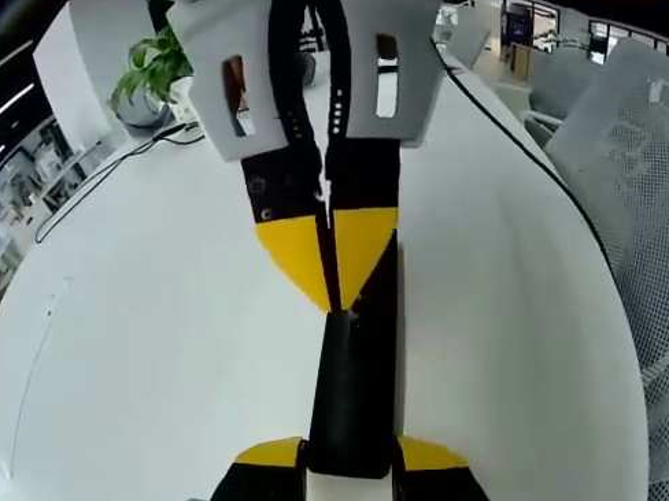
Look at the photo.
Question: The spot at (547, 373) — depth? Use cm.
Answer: 11.8 centimetres.

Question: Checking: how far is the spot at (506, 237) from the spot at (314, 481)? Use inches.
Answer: Around 8.0 inches.

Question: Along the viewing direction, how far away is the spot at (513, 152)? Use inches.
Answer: It's about 10.8 inches away.

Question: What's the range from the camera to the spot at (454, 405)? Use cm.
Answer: It's 12.0 centimetres away.

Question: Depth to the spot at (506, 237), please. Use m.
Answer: I'd say 0.189 metres.

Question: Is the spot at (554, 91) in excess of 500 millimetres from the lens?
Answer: yes

